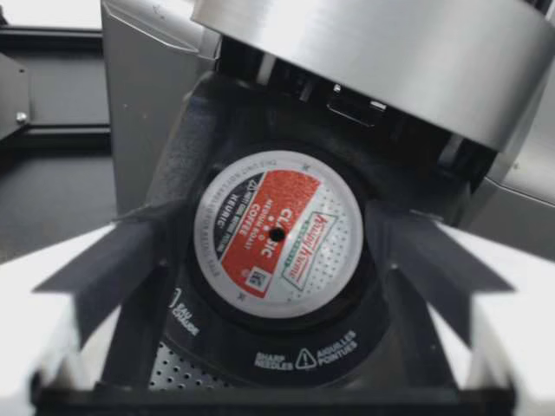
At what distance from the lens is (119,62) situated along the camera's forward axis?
0.783 feet

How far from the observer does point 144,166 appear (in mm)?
275

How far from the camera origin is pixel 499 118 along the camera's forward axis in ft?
0.459

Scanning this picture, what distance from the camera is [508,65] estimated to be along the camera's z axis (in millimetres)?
132

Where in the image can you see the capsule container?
(287, 339)

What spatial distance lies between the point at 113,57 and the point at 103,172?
0.298 metres

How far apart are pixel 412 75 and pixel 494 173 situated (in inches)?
4.33

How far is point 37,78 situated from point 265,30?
505 mm

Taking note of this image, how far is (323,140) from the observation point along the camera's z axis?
0.517 ft

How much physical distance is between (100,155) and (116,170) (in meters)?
0.261

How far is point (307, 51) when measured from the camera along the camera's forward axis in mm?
127

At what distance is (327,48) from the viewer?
0.414 ft

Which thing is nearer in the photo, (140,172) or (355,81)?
(355,81)

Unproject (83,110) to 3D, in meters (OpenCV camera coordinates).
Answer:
(-0.189, -0.105, 0.545)

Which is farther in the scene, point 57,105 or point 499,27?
point 57,105

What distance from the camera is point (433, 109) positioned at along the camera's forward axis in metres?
0.130

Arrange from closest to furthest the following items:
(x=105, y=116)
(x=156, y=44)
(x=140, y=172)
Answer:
1. (x=156, y=44)
2. (x=140, y=172)
3. (x=105, y=116)

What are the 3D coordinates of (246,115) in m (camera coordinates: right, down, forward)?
(-0.008, -0.029, 0.158)
